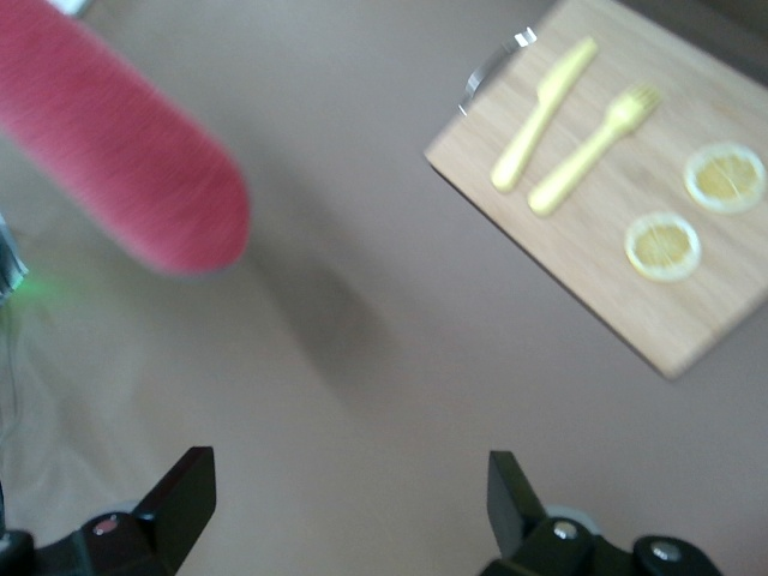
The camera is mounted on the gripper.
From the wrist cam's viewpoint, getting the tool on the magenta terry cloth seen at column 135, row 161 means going up.
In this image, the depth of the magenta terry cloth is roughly 29.9 cm.
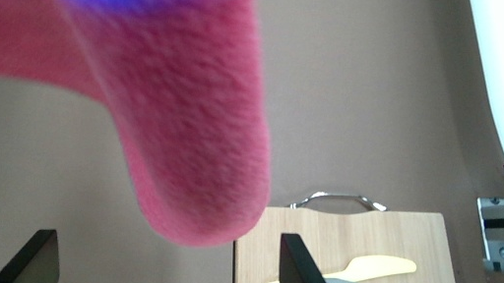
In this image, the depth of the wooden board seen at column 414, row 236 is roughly 42.7 cm.
